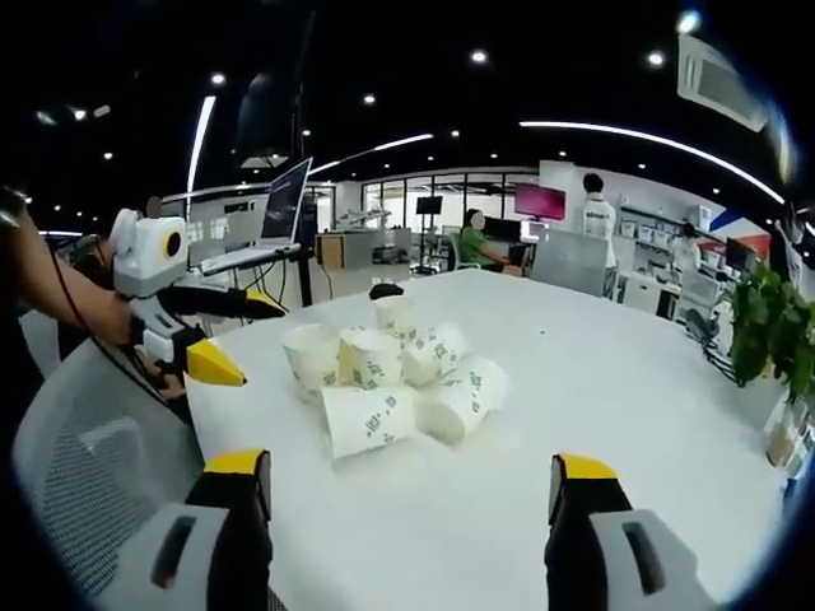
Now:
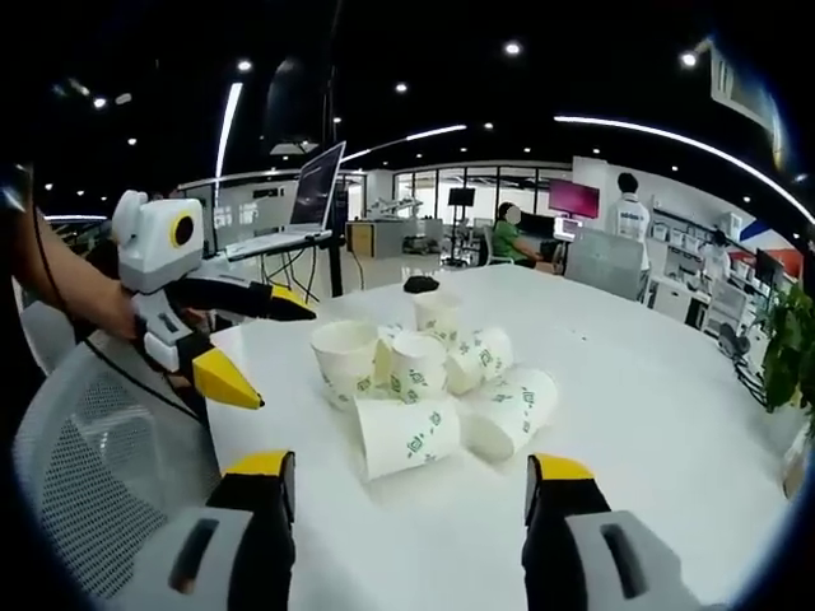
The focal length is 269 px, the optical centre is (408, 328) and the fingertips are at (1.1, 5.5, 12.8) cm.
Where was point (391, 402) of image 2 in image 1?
[351, 390]
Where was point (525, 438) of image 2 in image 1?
[476, 418]
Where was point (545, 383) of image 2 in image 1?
[492, 369]
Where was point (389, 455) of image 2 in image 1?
[351, 438]
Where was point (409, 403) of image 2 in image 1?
[367, 390]
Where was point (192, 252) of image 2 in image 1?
[180, 263]
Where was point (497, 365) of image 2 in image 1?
[451, 358]
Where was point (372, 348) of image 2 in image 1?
[335, 345]
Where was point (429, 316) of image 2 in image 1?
[388, 316]
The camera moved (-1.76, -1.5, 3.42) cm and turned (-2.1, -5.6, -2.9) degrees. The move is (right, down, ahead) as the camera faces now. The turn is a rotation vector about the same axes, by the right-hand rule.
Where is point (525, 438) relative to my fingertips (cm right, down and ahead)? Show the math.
In image 1: (476, 418)
Lens distortion: too large to triangulate
Depth by eye ≈ 20.5 cm
Right of the camera ≈ 10.2 cm
Down from the camera ≈ 9.6 cm
Offset = (right, down, depth) - fingertips = (10.2, 9.6, 20.5) - (1.1, 5.5, 12.8) = (9.1, 4.1, 7.7) cm
Is that point where the fingertips would close? no
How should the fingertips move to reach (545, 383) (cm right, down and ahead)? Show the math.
In image 1: (492, 369)
Lens distortion: too large to triangulate
Depth by eye ≈ 23.6 cm
Right of the camera ≈ 13.5 cm
Down from the camera ≈ 5.4 cm
Offset = (right, down, depth) - fingertips = (13.5, 5.4, 23.6) - (1.1, 5.5, 12.8) = (12.4, -0.1, 10.8) cm
Is that point where the fingertips would close? no
